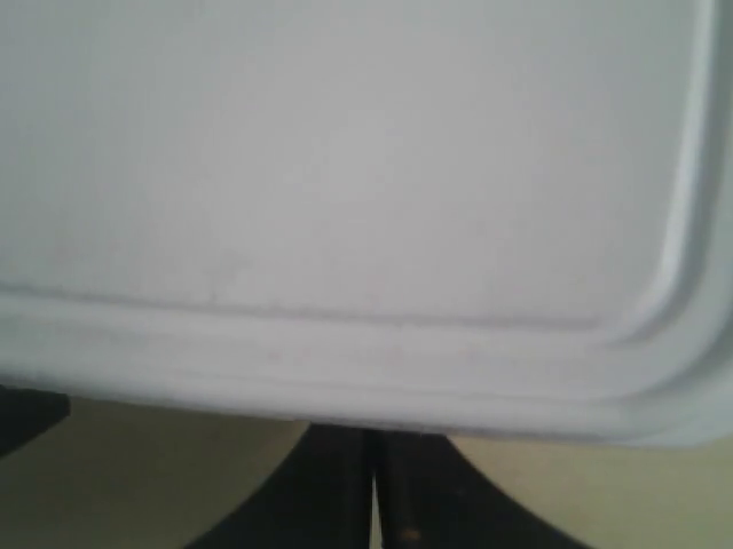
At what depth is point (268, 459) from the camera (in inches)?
6.41

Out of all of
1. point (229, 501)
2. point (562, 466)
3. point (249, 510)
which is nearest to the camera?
point (249, 510)

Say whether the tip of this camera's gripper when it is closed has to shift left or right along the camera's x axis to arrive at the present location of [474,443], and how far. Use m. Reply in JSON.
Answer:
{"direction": "right", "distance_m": 0.027}

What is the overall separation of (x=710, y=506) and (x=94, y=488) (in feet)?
0.556

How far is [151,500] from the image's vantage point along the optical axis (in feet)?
0.560

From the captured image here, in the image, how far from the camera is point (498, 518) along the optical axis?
6.6 cm

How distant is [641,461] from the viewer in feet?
0.442

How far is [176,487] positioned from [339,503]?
11.9 cm

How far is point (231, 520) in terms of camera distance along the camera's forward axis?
0.222ft

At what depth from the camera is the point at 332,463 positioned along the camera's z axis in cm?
8.0

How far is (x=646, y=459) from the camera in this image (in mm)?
135

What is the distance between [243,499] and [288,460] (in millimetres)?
96

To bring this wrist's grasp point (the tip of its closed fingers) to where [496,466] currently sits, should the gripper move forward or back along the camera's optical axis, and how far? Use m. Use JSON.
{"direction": "forward", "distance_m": 0.023}

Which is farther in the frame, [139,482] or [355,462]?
[139,482]

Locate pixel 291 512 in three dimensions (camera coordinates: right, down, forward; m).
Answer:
(-0.009, 0.031, 0.068)

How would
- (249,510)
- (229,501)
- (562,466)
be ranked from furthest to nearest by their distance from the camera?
(229,501) > (562,466) > (249,510)

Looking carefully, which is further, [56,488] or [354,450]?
[56,488]

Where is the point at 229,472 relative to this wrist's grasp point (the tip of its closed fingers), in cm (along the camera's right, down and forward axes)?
(-4.1, 3.0, 4.5)

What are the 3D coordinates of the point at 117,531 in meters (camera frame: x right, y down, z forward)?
(-0.075, 0.085, 0.173)

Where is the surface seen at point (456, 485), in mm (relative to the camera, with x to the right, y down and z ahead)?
(12, 30, 74)

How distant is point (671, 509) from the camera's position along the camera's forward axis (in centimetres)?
13.2

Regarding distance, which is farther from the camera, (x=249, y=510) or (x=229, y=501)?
(x=229, y=501)

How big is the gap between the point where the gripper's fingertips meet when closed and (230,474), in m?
0.068

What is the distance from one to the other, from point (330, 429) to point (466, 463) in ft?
0.081

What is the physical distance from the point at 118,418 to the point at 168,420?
18 mm

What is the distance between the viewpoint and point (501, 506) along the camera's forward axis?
6.9 centimetres
